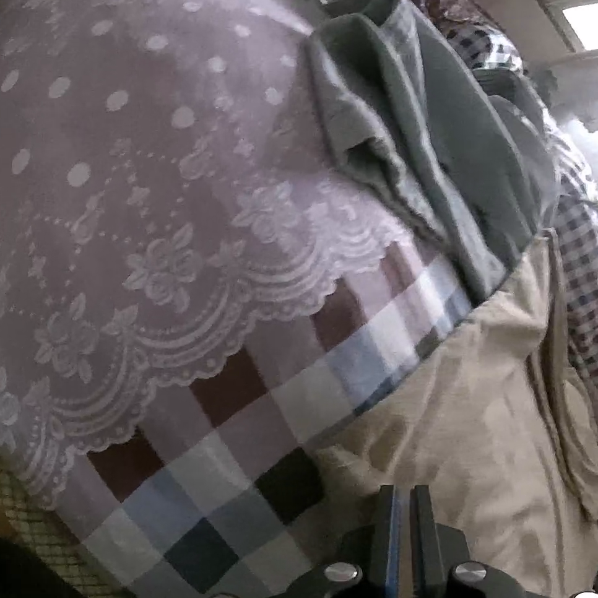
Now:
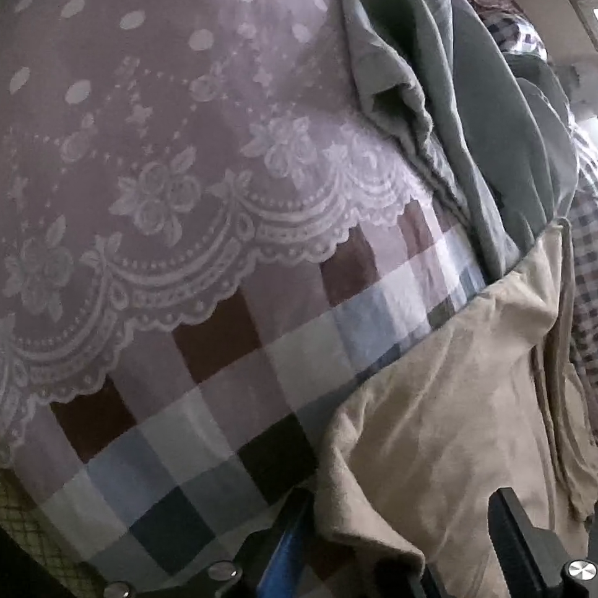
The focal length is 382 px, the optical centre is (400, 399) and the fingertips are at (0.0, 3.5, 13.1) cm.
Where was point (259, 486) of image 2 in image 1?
[276, 512]
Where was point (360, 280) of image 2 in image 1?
[349, 325]
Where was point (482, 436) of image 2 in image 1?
[478, 452]
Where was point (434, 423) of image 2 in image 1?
[429, 445]
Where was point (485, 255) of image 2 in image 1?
[469, 280]
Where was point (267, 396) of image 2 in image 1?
[277, 433]
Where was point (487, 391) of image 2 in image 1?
[479, 410]
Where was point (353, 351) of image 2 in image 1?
[349, 389]
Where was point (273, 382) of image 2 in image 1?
[281, 421]
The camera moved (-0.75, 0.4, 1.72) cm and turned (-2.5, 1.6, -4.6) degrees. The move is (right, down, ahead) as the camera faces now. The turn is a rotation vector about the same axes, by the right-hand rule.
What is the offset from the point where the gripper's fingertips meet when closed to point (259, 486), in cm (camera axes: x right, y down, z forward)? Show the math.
Same point in image 1: (276, 512)
Lens distortion: small
Corrected for the turn = (276, 512) rotated by (2.5, -1.6, 4.6) degrees = (258, 484)
Parallax in y = 484 - 486 = -2 px, too small to triangulate
Depth by eye ≈ 11.9 cm
Right of the camera ≈ -4.7 cm
Down from the camera ≈ 2.9 cm
Offset = (right, down, depth) - fingertips = (-4.7, 2.9, 11.9) - (0.0, 3.5, 13.1) = (-4.7, -0.6, -1.2) cm
Is that point where the fingertips would close? maybe
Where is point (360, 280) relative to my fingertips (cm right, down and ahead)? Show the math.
Same point in image 1: (349, 325)
Lens distortion: too large to triangulate
Depth by eye ≈ 12.4 cm
Right of the camera = (x - centre x) × depth / focal length = (360 - 400) × 12.4 / 382 = -1.3 cm
Down from the camera = (y - centre y) × depth / focal length = (280 - 399) × 12.4 / 382 = -3.9 cm
Offset = (right, down, depth) - fingertips = (-1.3, -3.9, 12.4) - (0.0, 3.5, 13.1) = (-1.3, -7.4, -0.7) cm
Is that point where the fingertips would close? no
